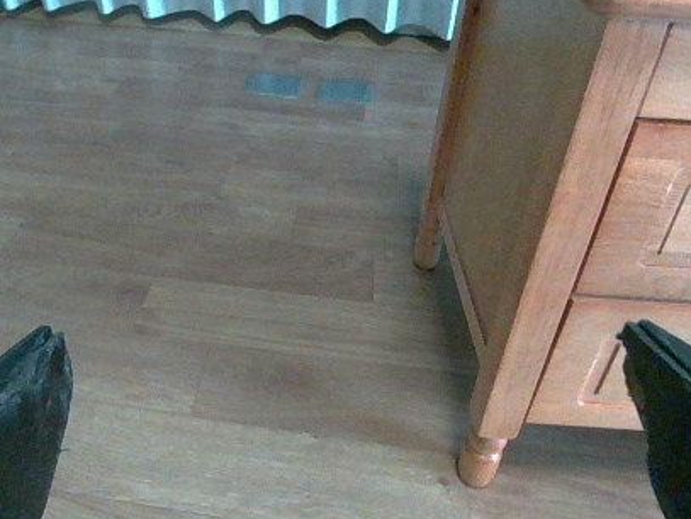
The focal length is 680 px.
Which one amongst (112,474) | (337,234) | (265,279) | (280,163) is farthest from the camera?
(280,163)

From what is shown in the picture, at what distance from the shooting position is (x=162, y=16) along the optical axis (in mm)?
1798

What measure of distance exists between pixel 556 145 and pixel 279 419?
1.432 ft

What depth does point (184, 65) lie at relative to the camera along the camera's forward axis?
1.550 meters

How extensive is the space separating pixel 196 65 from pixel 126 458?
1.102 metres

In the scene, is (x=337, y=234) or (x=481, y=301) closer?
(x=481, y=301)

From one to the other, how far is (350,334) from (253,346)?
12.6cm

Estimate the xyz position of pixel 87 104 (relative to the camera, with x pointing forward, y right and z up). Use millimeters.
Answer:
(1337, -534, 321)

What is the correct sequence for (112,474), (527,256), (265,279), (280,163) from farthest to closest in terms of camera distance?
1. (280,163)
2. (265,279)
3. (112,474)
4. (527,256)

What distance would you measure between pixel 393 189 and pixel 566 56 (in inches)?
28.42

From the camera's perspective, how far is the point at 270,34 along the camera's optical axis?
176.9 cm

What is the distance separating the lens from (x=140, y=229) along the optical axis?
1.011 m

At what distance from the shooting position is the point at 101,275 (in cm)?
91.5

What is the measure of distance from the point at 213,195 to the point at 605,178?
0.747 metres

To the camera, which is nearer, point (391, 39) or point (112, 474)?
point (112, 474)

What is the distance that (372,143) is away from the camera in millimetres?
1320

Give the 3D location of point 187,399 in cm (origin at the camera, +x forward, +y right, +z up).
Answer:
(76.2, -18.0, -15.8)

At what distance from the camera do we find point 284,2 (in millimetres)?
1760

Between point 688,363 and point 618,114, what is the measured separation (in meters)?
0.391

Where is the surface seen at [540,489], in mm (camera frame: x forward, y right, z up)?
(720, 194, -231)

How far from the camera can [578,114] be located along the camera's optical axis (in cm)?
44.8

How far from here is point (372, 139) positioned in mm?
1334

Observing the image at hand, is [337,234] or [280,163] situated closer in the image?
[337,234]
